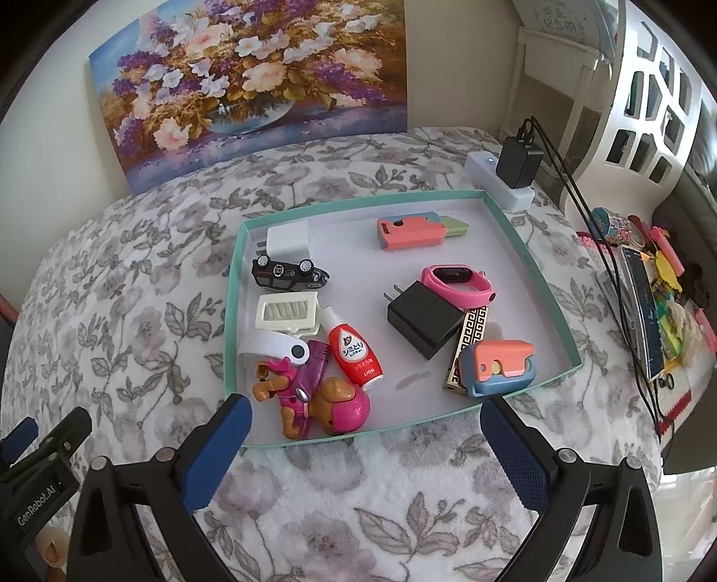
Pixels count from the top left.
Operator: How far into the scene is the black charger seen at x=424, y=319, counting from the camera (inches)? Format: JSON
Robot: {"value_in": 8.2}
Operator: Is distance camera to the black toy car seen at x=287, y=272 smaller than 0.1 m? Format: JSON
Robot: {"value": false}
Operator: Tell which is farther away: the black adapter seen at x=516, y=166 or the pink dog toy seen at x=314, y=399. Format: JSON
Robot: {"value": "black adapter"}
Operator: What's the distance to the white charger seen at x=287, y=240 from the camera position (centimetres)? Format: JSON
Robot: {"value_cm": 25.6}
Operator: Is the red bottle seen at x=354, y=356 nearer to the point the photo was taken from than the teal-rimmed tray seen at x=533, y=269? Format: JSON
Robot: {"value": true}
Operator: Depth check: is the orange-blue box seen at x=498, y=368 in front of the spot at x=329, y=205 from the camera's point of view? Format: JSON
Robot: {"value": true}
